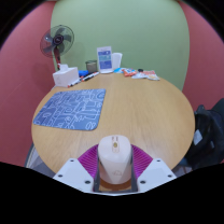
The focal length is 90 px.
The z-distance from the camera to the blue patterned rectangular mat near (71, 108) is 34.7 centimetres.
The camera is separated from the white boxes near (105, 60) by 59.2 centimetres.
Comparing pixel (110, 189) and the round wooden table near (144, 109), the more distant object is the round wooden table near (144, 109).
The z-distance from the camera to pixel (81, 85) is 51.2 centimetres.
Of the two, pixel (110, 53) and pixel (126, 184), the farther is pixel (110, 53).
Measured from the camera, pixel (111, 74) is 61.8 centimetres away.
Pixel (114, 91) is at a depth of 43.5 centimetres.
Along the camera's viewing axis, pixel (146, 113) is 30.7 centimetres out.
